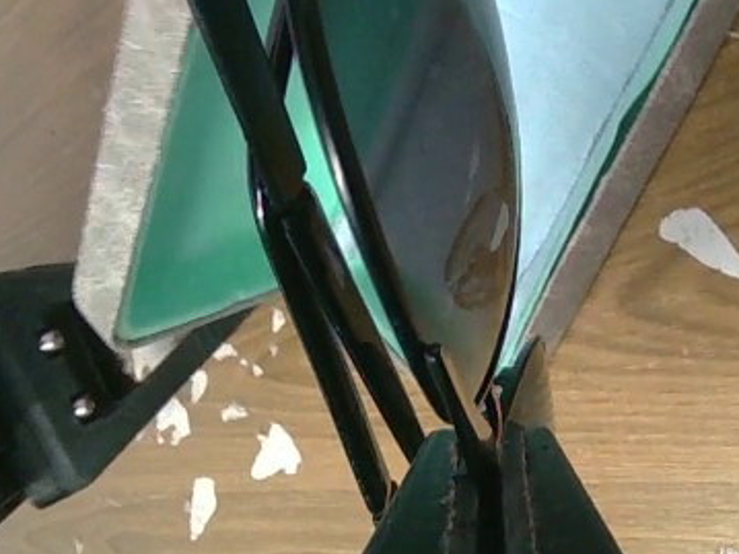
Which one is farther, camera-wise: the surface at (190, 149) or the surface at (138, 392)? surface at (138, 392)
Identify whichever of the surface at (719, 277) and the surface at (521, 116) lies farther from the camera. surface at (521, 116)
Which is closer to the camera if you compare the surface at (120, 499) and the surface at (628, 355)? surface at (628, 355)
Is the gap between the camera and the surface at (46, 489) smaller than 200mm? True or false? False
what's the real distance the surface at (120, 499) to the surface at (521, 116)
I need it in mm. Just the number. 302
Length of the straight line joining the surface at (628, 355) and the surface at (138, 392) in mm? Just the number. 144
